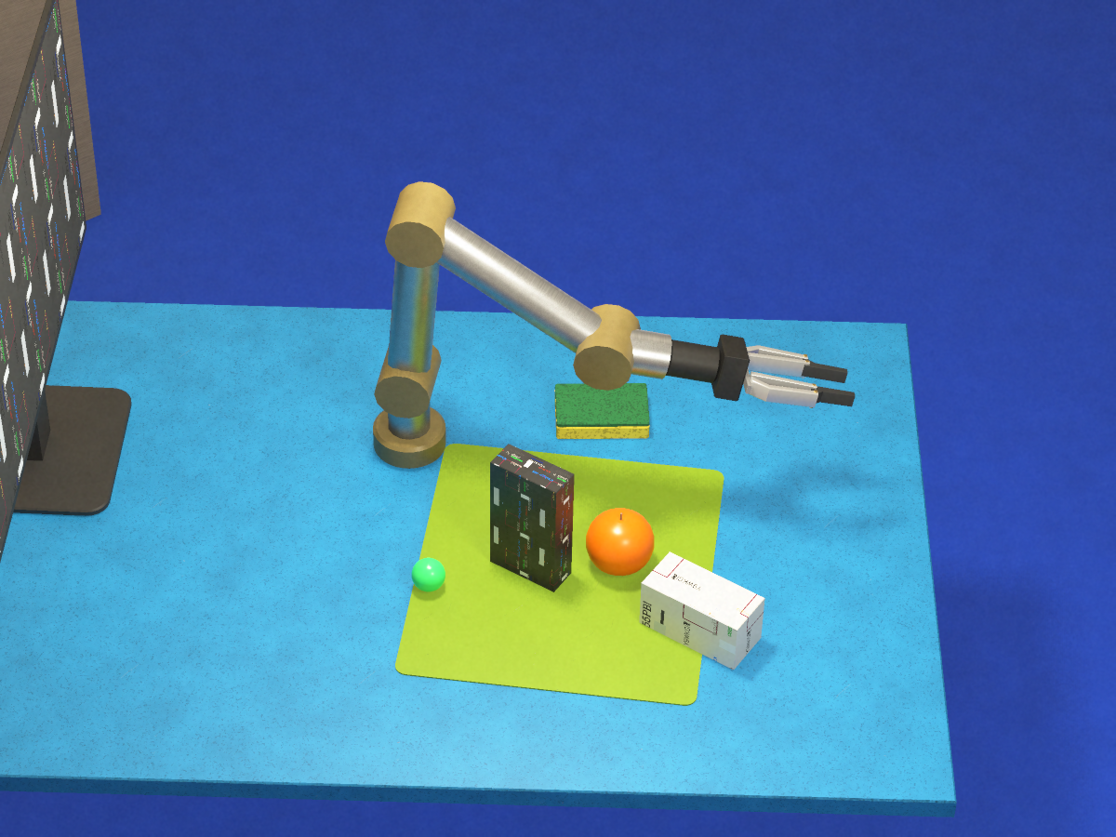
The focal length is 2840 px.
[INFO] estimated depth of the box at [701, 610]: 10.5 ft
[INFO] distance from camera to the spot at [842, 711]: 10.5 ft
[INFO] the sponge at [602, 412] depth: 11.5 ft
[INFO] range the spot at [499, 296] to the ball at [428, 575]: 1.1 ft
